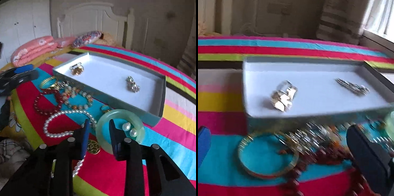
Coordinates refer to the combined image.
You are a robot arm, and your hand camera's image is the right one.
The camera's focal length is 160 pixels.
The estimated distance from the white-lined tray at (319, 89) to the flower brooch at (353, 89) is 7 centimetres.
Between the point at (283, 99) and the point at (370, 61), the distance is 42 centimetres.
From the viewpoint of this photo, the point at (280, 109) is 22 centimetres away.
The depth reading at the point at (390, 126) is 23 centimetres.
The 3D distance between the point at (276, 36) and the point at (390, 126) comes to 103 centimetres.
